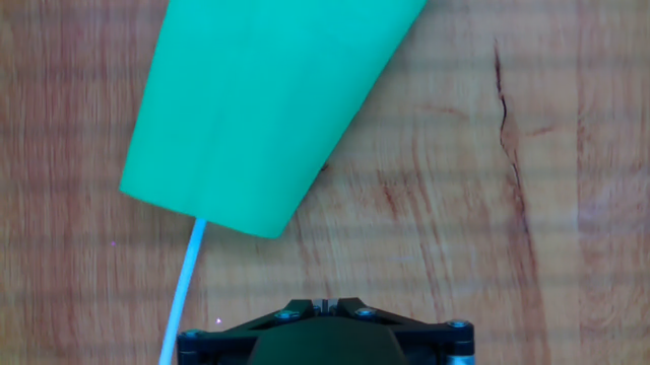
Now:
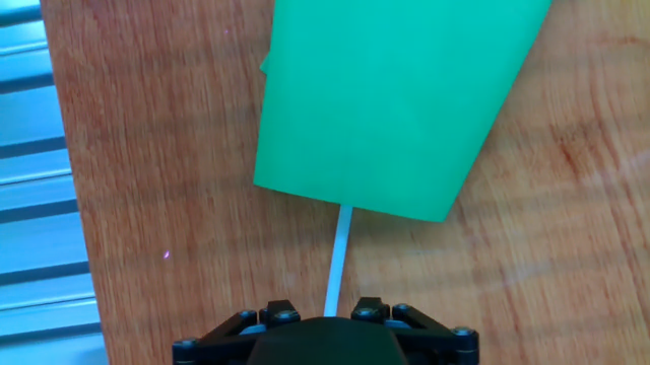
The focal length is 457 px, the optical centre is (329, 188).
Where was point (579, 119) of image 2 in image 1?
[401, 168]
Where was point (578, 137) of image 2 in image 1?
[399, 182]
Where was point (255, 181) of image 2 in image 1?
[121, 188]
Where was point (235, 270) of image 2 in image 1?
[102, 260]
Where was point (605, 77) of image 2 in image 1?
[426, 137]
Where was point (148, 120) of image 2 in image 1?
[45, 123]
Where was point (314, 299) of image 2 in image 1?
[167, 293]
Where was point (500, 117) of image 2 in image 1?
[338, 158]
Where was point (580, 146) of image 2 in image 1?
[400, 190]
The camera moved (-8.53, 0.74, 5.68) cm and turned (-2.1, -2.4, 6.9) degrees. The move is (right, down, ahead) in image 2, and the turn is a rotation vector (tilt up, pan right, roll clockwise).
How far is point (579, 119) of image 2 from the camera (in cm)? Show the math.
Same point in image 1: (401, 168)
Lens distortion: small
With the camera's turn undone = (401, 168) rotated by (2.1, 2.4, -6.9) degrees = (417, 141)
Parallax in x = 417 - 579 = -162 px
Pixels from centre = 417 - 329 = 88 px
Depth = (focal length * move right - pixels from centre * move ahead) / parallax = (457 * (-8.53) - 88 * 5.68) / (-162) = (-3898.21 - 499.84) / (-162) = -4398.05 / (-162) = 27.1 cm
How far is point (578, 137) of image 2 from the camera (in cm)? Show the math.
Same point in image 1: (399, 182)
Lens distortion: small
With the camera's turn undone = (399, 182) rotated by (2.1, 2.4, -6.9) degrees = (417, 156)
Parallax in x = 417 - 578 = -161 px
Pixels from centre = 417 - 329 = 88 px
Depth = (focal length * move right - pixels from centre * move ahead) / parallax = (457 * (-8.53) - 88 * 5.68) / (-161) = (-3898.21 - 499.84) / (-161) = -4398.05 / (-161) = 27.3 cm
